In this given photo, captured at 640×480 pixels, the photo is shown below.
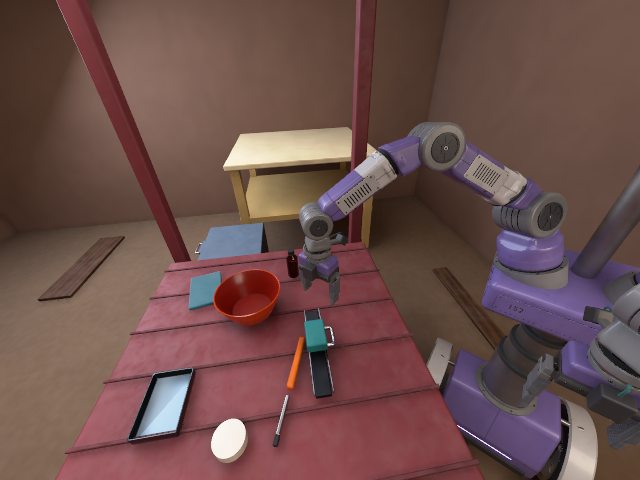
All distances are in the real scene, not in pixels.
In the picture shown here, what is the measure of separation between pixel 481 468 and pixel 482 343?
64.7cm

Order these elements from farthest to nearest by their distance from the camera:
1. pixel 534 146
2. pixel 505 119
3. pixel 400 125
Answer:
pixel 400 125 > pixel 505 119 > pixel 534 146

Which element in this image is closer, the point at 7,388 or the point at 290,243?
the point at 7,388

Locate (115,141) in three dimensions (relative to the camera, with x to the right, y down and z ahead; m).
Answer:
(-1.980, -0.954, 2.470)

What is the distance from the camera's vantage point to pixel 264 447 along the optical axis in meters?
0.59

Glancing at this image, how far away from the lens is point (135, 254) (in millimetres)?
2407

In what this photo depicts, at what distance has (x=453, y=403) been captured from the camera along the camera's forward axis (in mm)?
1016

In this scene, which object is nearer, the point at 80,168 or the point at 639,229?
the point at 639,229

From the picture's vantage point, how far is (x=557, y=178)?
4.959 ft

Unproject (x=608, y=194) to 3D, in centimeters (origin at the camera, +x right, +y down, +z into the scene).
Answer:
(144.6, -22.8, 127.8)

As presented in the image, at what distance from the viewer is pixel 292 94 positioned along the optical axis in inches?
97.11

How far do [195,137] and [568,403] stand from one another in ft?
10.35

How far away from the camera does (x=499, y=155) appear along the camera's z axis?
190.2cm

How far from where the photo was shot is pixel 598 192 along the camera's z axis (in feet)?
4.33

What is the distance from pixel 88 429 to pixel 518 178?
1178 millimetres

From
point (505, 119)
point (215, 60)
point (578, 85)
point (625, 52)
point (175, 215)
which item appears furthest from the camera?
point (175, 215)

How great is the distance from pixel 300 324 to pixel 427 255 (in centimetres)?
171.5

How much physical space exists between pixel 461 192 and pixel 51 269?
148.06 inches

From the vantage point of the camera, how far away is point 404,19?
227.2 cm

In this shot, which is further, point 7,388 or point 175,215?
point 175,215

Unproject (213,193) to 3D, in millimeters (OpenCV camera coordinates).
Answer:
(-1207, -527, 2891)

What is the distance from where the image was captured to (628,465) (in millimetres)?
1051

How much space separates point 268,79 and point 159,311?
2270 millimetres
